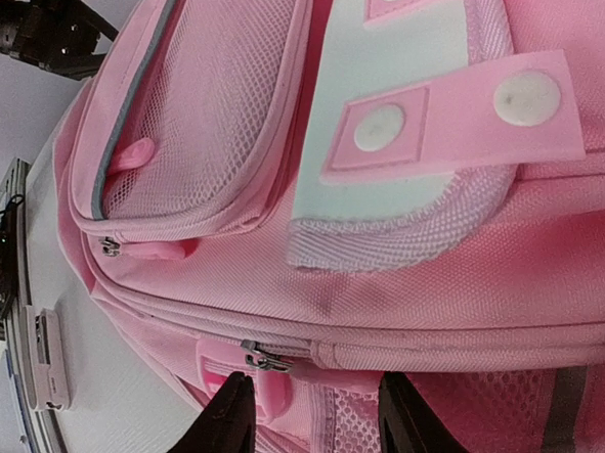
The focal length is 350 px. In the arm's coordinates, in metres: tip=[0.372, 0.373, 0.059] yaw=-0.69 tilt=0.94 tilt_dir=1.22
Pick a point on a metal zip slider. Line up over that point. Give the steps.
Metal zip slider: pixel (264, 361)
Spot straight below the gripper: (328, 384)
Offset right in the picture ≈ -0.016 m
Offset up in the picture ≈ 0.007 m
Picture right, in the arm's axes = (cos(yaw), sin(yaw)) = (cos(-0.69), sin(-0.69)) = (0.771, -0.637)
Picture up, in the arm's axes = (-sin(yaw), cos(yaw)) = (0.637, 0.771)
Move = offset right · picture right + offset up · picture up = -0.016 · (0.771, -0.637) + 0.007 · (0.637, 0.771) = (-0.008, 0.016) m
Target = tip + move = (0.372, 0.373) + (-0.008, 0.016) = (0.364, 0.389) m
Distance to move = √((-0.008)² + 0.016²) = 0.018 m
Lined up already (within 0.02 m)? 0.018 < 0.02, so yes
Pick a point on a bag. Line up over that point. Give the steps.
Bag: pixel (485, 256)
Spot straight below the gripper: (328, 384)
Offset right in the picture ≈ 0.046 m
Offset up in the picture ≈ 0.029 m
Picture right, in the arm's axes = (cos(yaw), sin(yaw)) = (cos(-0.69), sin(-0.69)) = (0.771, -0.637)
Picture up, in the arm's axes = (-sin(yaw), cos(yaw)) = (0.637, 0.771)
Move = offset right · picture right + offset up · picture up = 0.046 · (0.771, -0.637) + 0.029 · (0.637, 0.771) = (0.054, -0.007) m
Target = tip + move = (0.372, 0.373) + (0.054, -0.007) = (0.426, 0.366) m
Distance to move = √(0.054² + (-0.007)²) = 0.054 m
Lined up already (within 0.02 m)? 0.054 ≥ 0.02, so no
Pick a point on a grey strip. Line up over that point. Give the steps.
Grey strip: pixel (569, 378)
Spot straight below the gripper: (328, 384)
Offset right in the picture ≈ 0.068 m
Offset up in the picture ≈ -0.004 m
Picture right, in the arm's axes = (cos(yaw), sin(yaw)) = (cos(-0.69), sin(-0.69)) = (0.771, -0.637)
Picture up, in the arm's axes = (-sin(yaw), cos(yaw)) = (0.637, 0.771)
Move = offset right · picture right + offset up · picture up = 0.068 · (0.771, -0.637) + (-0.004) · (0.637, 0.771) = (0.050, -0.046) m
Target = tip + move = (0.372, 0.373) + (0.050, -0.046) = (0.422, 0.327) m
Distance to move = √(0.050² + (-0.046)²) = 0.068 m
Lined up already (within 0.02 m)? 0.068 ≥ 0.02, so no
